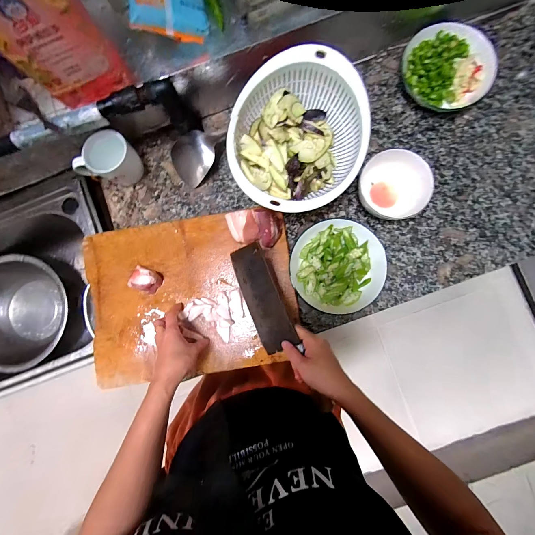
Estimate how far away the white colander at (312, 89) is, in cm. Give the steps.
Endpoints: (298, 45), (297, 213)
True span ≈ 31.0 cm
Apparent span = √((298 - 297)² + (213 - 45)²) = 168 px
Focal length ≈ 270 px
Distance = focal length · true span / apparent span = 270 · 31.0 / 168 = 49.8 cm
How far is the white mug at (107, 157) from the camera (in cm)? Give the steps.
Endpoints: (71, 164), (143, 164)
True span ≈ 13.7 cm
Apparent span = 143 - 71 = 72 px
Distance = focal length · true span / apparent span = 270 · 13.7 / 72 = 51.4 cm
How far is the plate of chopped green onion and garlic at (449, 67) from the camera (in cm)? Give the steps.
Endpoints: (401, 66), (497, 66)
True span ≈ 19.1 cm
Apparent span = 497 - 401 = 96 px
Distance = focal length · true span / apparent span = 270 · 19.1 / 96 = 53.7 cm
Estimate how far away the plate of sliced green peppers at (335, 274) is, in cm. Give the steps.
Endpoints: (289, 266), (387, 266)
True span ≈ 18.4 cm
Apparent span = 387 - 289 = 98 px
Distance = focal length · true span / apparent span = 270 · 18.4 / 98 = 50.7 cm
